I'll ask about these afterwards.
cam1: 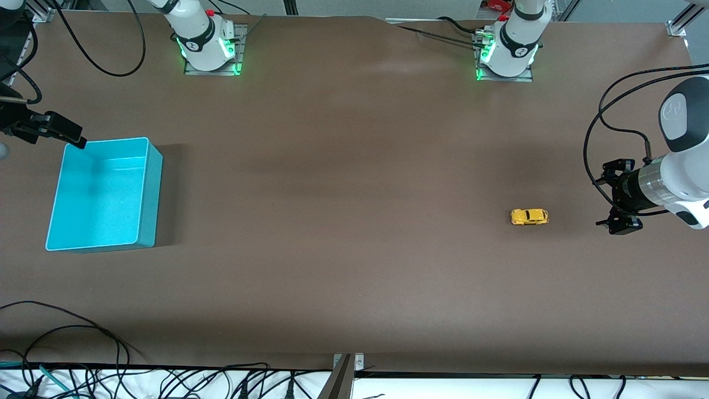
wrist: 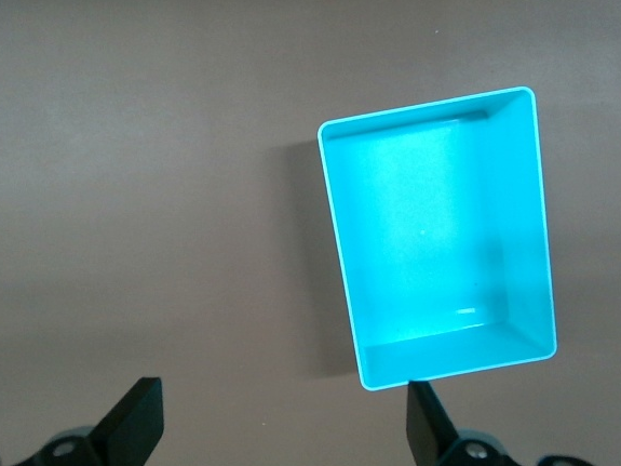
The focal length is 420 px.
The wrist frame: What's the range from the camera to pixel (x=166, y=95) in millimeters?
550 millimeters
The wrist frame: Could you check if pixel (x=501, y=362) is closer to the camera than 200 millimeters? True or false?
false
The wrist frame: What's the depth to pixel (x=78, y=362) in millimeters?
600 millimeters
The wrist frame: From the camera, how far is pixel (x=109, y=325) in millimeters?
593 millimeters
